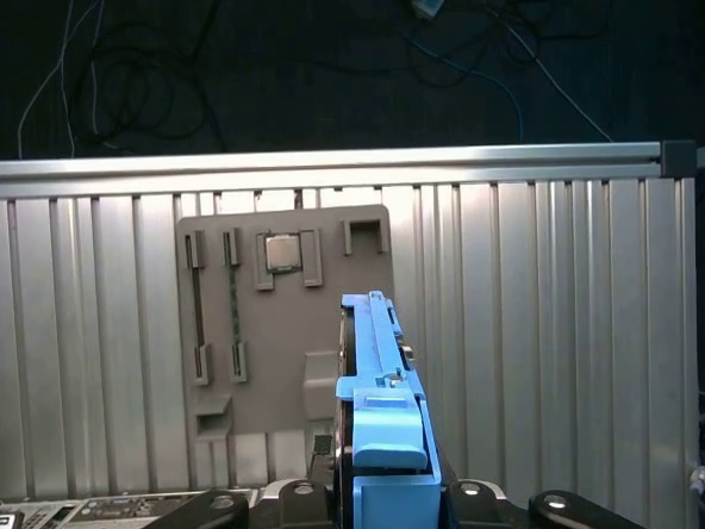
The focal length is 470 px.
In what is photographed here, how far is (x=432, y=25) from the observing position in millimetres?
1321

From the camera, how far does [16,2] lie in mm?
1262

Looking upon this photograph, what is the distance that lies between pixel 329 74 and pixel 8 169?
0.99 meters

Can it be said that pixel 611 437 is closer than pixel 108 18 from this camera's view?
Yes

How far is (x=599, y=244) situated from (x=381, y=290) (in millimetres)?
235

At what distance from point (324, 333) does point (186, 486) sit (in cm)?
21.0

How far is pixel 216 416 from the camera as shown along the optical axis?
0.44 meters

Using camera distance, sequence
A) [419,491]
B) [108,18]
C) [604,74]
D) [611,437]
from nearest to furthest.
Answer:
[419,491] → [611,437] → [108,18] → [604,74]

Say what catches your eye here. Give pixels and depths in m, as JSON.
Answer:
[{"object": "ribbed tabletop", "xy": [543, 340], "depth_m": 0.489}, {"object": "disk", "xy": [387, 459], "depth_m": 0.104}]

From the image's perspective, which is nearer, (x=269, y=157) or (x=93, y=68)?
(x=269, y=157)

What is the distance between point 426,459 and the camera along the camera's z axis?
0.360 ft

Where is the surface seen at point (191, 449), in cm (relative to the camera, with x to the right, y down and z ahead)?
(-16.4, 18.8, 47.2)

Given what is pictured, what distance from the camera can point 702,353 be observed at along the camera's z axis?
135.9 cm

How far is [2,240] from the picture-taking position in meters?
0.46

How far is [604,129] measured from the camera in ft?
4.45

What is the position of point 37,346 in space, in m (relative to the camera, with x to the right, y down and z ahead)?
(-0.312, 0.081, 0.460)

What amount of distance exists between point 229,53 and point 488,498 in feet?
4.56

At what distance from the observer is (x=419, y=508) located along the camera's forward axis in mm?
104
